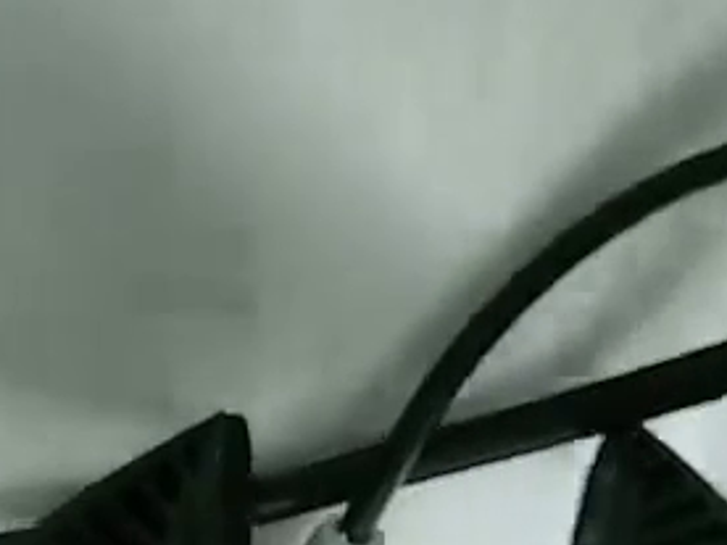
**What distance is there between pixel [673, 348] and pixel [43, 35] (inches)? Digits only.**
3

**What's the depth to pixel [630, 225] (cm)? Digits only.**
12

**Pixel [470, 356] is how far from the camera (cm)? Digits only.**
12

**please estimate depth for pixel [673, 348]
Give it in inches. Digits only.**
5

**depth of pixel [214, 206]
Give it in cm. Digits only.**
12

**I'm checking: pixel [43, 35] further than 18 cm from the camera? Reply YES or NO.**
NO

